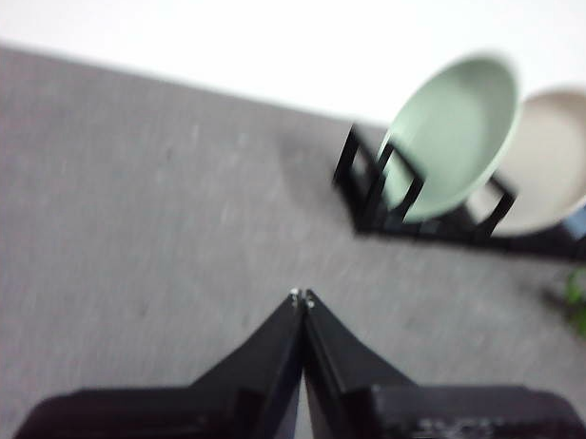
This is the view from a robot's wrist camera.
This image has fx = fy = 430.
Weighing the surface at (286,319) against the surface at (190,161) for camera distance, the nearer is the surface at (286,319).
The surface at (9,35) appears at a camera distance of 26 in.
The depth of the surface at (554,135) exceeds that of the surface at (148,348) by 10 in.
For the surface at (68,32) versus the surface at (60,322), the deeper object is the surface at (68,32).
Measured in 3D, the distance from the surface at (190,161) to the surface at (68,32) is 14 in.
